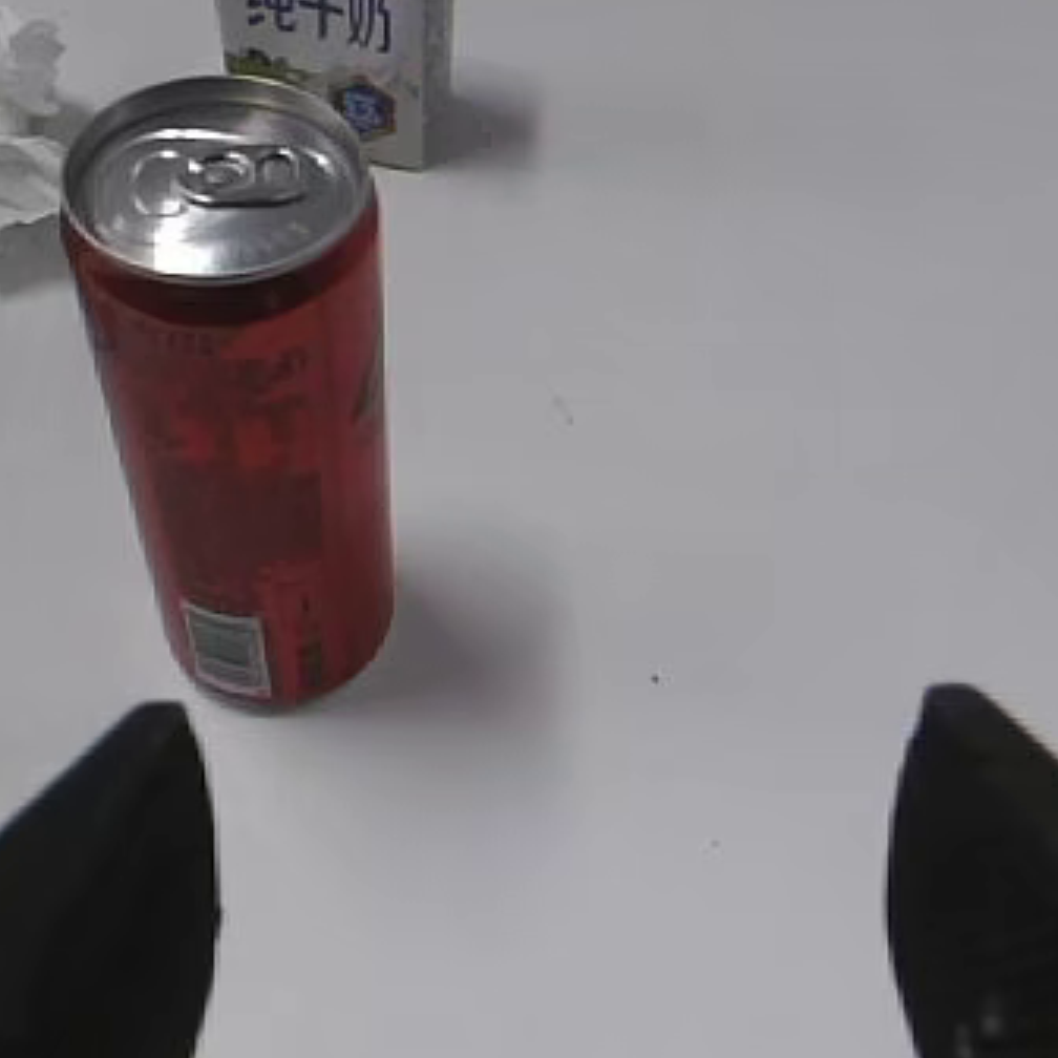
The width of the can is 50 millimetres.
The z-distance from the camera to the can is 256 millimetres.
